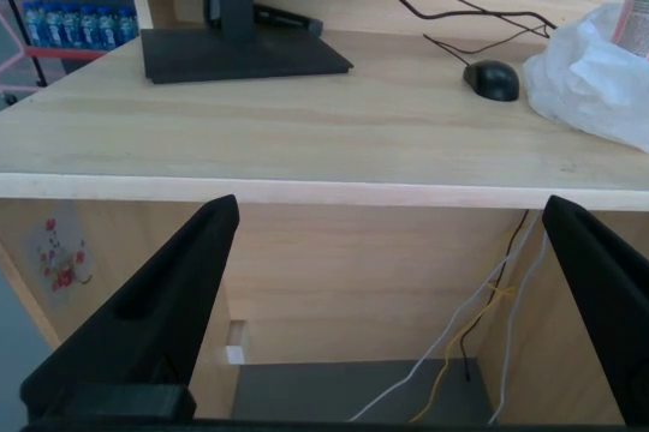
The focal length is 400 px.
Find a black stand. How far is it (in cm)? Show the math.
Location: (251, 49)
Endpoints: (143, 44), (314, 35)
Apparent span = sqrt((314 - 143)**2 + (44 - 35)**2) = 171 px
Real span ~ 21.8 cm
Distance = focal length * real span / apparent span = 400 * 21.8 / 171 = 51.0 cm
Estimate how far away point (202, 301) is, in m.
0.101
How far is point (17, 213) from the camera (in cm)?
34.9
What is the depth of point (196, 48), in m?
0.457
